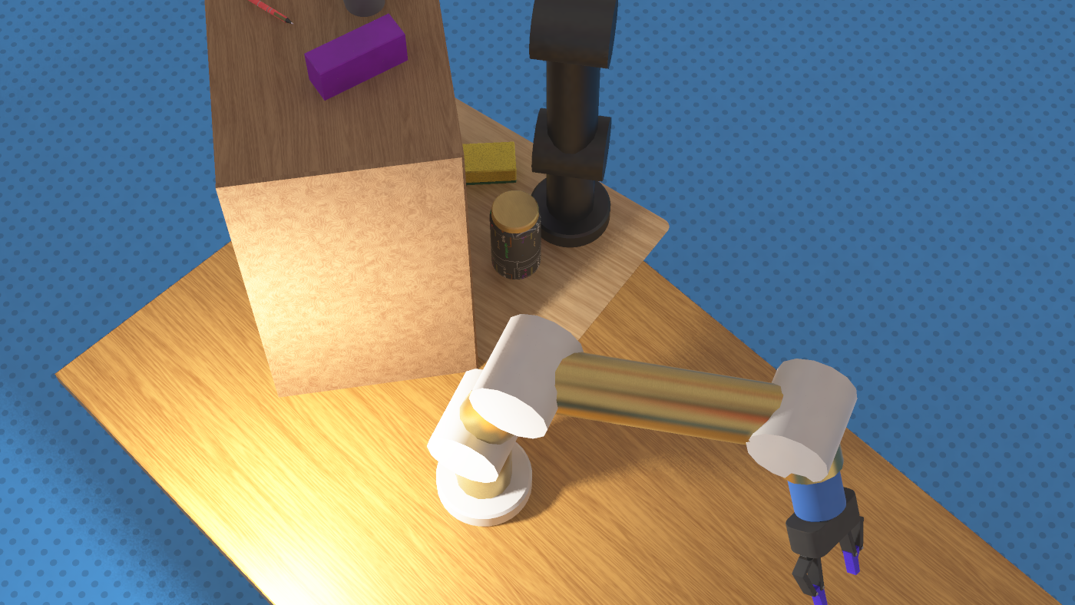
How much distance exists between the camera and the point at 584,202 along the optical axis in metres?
2.539

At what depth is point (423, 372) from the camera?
2.455 meters

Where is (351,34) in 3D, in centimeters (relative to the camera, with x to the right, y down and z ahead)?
(-23.7, -34.2, 203.2)

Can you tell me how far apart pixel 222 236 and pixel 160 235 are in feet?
0.432

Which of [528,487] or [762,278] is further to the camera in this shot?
[762,278]

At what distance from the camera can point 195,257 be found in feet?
11.072

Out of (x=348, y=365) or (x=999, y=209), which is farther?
(x=999, y=209)

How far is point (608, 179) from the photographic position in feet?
11.412

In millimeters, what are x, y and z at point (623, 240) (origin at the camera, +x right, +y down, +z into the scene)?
(141, -101, 2599)

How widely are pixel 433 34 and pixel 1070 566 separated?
5.557 ft

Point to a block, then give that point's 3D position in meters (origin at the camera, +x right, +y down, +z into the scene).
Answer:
[356, 57], at (-0.228, -0.310, 2.014)

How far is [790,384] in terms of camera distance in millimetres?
2009

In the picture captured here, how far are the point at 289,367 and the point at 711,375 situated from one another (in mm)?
692

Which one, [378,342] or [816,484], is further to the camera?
[378,342]

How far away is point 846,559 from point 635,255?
654 millimetres

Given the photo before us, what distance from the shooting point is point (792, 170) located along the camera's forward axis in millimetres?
3490

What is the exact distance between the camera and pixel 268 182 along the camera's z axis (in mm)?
1980

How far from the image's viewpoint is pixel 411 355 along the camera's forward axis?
2402 mm
